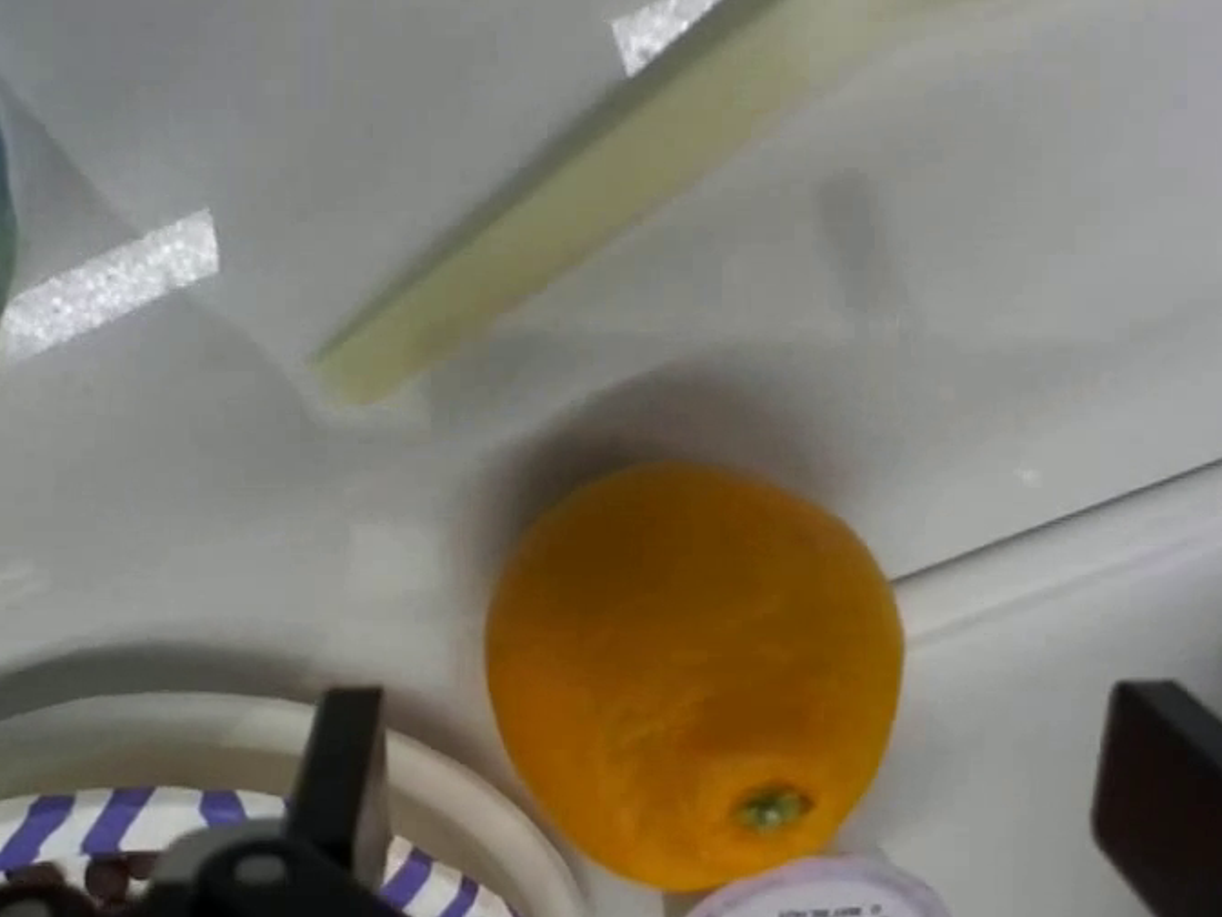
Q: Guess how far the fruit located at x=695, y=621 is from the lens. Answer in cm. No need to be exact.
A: About 18 centimeters.
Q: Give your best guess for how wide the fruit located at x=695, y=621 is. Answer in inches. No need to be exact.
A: About 2 inches, judging by the image.
